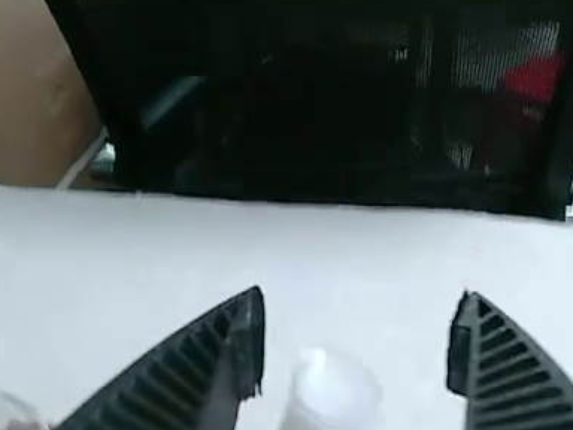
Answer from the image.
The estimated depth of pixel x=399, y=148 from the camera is 62.6 cm.
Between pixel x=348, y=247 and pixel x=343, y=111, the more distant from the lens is pixel x=343, y=111.
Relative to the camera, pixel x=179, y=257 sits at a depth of 40.9 cm.
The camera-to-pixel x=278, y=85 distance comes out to 59.4 cm.
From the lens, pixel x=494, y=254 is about 40.5 cm away.
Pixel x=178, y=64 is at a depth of 58.9 cm.
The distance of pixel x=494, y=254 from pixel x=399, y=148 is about 23.9 cm.
